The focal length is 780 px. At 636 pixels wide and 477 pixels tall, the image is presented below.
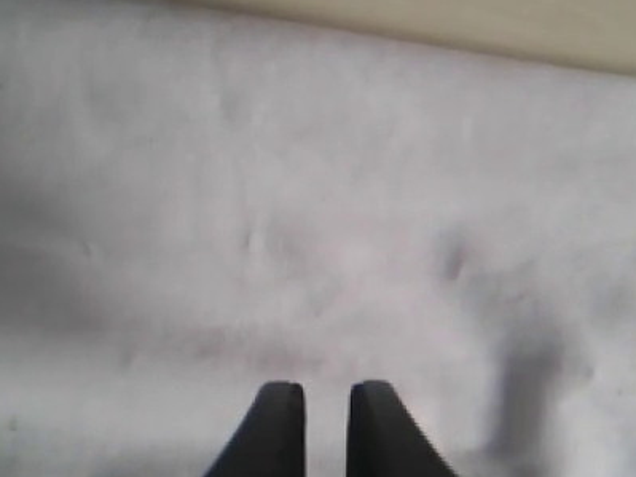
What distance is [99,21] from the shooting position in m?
0.166

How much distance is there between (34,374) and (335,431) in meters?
0.067

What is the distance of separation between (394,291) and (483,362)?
25mm

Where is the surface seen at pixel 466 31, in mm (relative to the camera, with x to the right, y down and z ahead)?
(31, -44, 164)

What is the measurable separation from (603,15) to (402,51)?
42mm

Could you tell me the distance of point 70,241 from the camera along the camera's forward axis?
17.0 cm

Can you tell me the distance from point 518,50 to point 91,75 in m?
0.090

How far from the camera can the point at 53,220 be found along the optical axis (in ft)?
0.557

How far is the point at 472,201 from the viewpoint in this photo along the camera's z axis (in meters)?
0.167

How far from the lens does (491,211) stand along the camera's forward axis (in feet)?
0.549

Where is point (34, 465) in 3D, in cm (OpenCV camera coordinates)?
(-6.2, 5.0, 17.5)

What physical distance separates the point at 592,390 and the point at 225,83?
0.335 ft

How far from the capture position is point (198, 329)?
0.563ft

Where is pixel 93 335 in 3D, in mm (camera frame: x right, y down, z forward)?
(-49, 21, 172)

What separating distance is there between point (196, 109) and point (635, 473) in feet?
0.401

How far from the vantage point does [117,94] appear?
0.167 m

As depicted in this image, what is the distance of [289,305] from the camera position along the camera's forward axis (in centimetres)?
17.1

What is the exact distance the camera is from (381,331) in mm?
171
